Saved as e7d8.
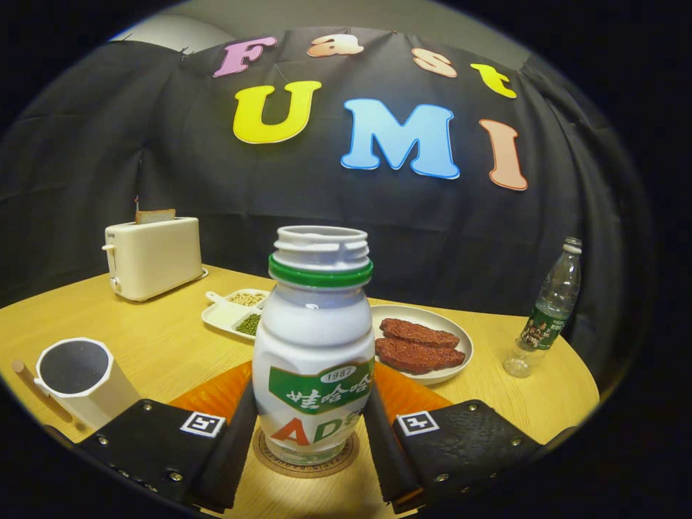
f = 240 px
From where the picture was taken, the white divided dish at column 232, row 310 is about 34 cm away.
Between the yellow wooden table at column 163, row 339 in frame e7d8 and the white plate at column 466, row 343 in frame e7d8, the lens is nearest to the yellow wooden table.
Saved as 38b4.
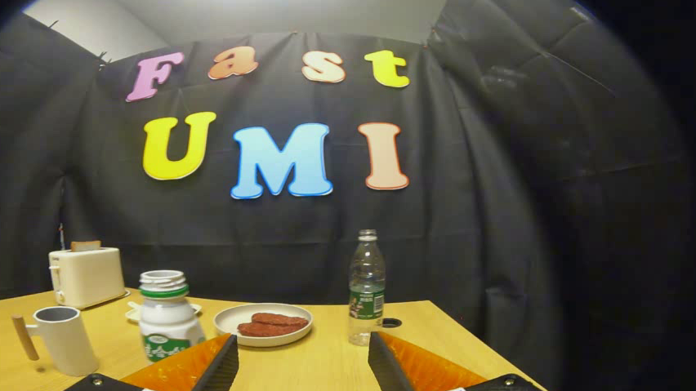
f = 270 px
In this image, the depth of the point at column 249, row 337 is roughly 35 cm.
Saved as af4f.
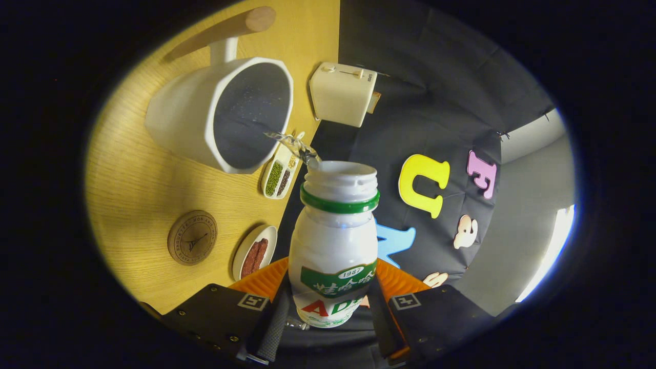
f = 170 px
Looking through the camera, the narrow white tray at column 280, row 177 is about 40 cm away.
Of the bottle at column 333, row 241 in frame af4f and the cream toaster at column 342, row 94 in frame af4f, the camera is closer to the bottle.
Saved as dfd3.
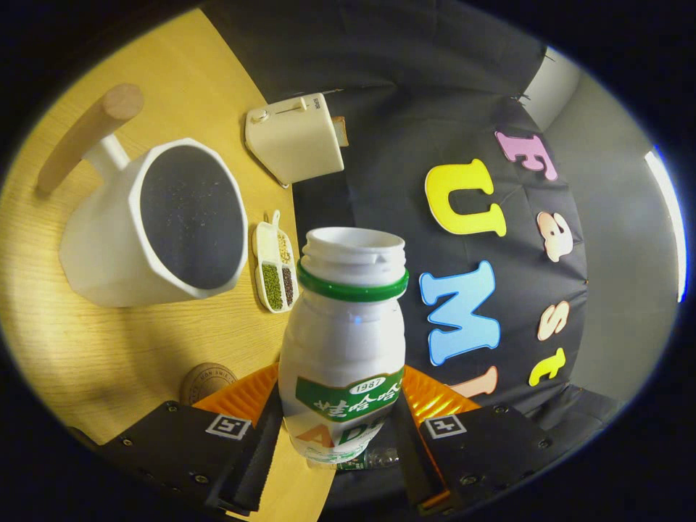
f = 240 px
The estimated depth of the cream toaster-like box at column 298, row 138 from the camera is 38 cm.
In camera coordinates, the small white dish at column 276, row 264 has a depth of 40 cm.
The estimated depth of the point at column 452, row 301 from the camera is 72 cm.
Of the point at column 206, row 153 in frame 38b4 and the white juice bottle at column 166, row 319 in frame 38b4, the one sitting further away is the point at column 206, row 153 in frame 38b4.
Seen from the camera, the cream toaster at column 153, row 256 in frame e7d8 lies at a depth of 36 cm.
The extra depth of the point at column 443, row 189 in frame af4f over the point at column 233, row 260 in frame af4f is 49 cm.
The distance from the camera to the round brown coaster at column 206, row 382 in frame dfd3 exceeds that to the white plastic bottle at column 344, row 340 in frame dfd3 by 8 cm.
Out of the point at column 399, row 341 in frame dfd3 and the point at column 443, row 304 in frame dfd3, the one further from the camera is the point at column 443, row 304 in frame dfd3.
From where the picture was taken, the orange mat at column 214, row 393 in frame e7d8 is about 8 cm away.
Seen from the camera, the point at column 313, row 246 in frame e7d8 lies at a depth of 8 cm.
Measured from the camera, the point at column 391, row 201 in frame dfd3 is 76 cm away.
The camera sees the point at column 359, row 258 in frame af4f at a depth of 9 cm.
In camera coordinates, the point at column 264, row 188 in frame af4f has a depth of 34 cm.
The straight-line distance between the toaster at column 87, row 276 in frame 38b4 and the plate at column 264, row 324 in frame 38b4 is 50 cm.
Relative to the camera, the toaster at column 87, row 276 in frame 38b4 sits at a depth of 40 cm.
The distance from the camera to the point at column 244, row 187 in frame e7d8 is 68 cm.
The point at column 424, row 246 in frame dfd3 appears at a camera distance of 74 cm.
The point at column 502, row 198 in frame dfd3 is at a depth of 76 cm.
